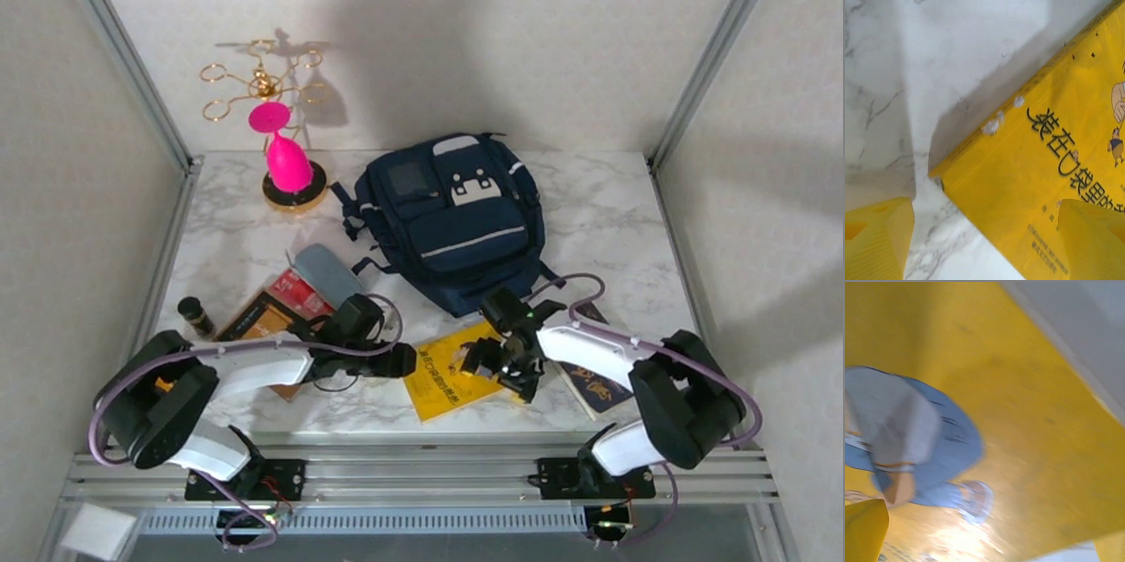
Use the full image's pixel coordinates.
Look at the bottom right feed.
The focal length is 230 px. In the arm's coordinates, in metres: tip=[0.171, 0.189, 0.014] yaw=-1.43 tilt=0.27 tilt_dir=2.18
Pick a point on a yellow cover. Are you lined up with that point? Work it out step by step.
Yellow cover: pixel (1034, 428)
Spot straight below the gripper: (989, 512)
Offset right in the picture ≈ 0.014 m
Offset up in the picture ≈ 0.044 m
Picture right, in the arm's axes = (cos(yaw), sin(yaw)) = (cos(-1.43), sin(-1.43)) = (0.140, -0.990)
Picture up, in the arm's axes = (-sin(yaw), cos(yaw)) = (0.990, 0.140)
Move = offset right * picture right + offset up * picture up = 0.014 * (0.140, -0.990) + 0.044 * (0.990, 0.140) = (0.046, -0.008) m
New position = tip + move = (0.171, 0.189) + (0.046, -0.008) = (0.217, 0.181) m
Distance to move = sqrt(0.046^2 + (-0.008)^2) = 0.047 m
Lined up (within 0.02 m)? 0.047 >= 0.02, so no
